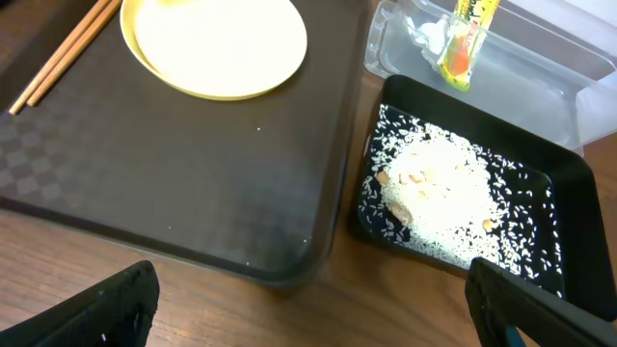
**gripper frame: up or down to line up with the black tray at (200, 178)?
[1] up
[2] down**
[2]

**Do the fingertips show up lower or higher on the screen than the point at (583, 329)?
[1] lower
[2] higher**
[2]

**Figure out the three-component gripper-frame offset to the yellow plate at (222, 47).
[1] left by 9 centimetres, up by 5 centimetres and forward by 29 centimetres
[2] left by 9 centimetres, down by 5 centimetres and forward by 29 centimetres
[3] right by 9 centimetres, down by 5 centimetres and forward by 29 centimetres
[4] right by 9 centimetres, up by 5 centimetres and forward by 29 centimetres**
[1]

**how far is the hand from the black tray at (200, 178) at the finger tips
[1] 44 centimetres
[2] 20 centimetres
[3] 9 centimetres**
[2]

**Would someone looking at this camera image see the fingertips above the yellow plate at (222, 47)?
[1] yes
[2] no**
[2]

